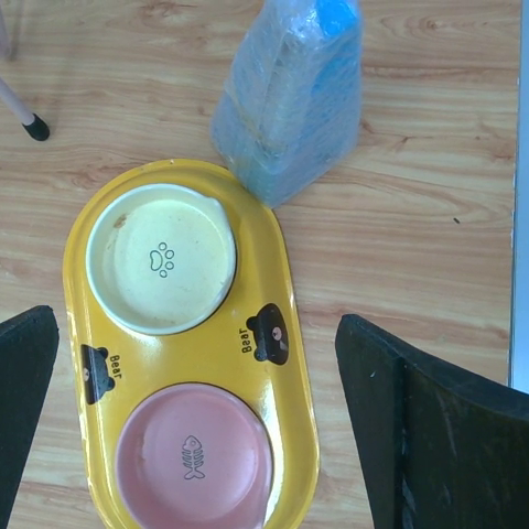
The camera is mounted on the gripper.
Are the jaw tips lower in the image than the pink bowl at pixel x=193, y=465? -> no
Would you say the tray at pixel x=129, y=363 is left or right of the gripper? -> left
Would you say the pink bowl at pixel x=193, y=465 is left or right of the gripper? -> left
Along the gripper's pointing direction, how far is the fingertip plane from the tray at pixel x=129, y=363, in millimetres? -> around 108 mm
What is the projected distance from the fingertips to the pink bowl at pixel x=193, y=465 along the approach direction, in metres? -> around 0.043 m
